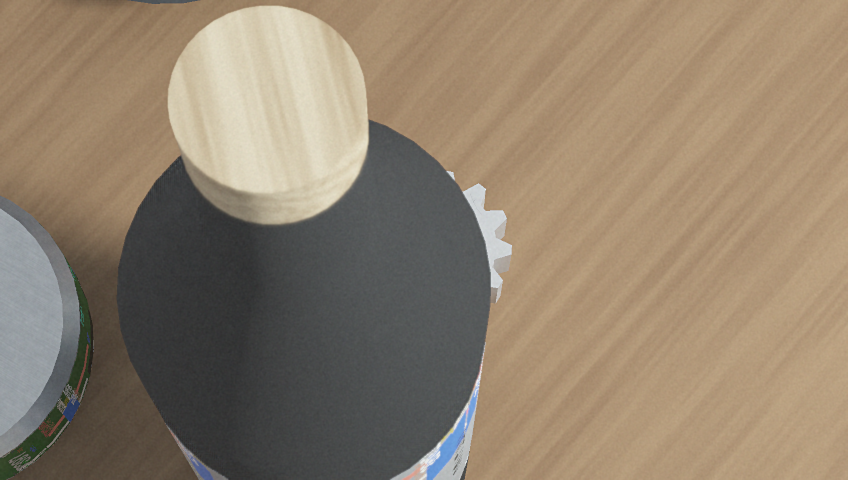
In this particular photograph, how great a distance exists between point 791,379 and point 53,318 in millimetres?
211

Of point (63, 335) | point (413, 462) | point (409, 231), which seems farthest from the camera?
point (63, 335)

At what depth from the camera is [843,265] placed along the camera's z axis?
63.2 centimetres

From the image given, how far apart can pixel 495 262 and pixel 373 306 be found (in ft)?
0.734

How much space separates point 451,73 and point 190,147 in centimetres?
32.8

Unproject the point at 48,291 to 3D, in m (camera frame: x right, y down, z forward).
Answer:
(-0.103, 0.014, 0.592)

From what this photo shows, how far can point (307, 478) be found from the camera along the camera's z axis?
436mm

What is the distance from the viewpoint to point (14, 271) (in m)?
0.594

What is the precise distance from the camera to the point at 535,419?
2.031 ft

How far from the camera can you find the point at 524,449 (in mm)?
617

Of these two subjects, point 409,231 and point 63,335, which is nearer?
point 409,231

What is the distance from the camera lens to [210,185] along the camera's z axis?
1.077 ft

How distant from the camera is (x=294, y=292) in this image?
37.8cm

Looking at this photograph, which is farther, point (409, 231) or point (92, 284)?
point (92, 284)

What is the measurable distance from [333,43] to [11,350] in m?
0.283

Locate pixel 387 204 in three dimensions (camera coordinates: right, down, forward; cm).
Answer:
(-0.7, -0.6, 39.3)

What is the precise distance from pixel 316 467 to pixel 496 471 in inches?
7.65

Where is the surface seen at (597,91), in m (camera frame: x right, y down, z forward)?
(0.052, -0.044, 0.646)

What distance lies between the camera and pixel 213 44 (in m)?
0.329

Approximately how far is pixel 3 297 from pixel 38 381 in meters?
0.026

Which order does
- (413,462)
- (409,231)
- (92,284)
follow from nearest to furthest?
(409,231), (413,462), (92,284)

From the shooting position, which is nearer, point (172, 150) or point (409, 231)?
point (409, 231)

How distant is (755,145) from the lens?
2.105ft
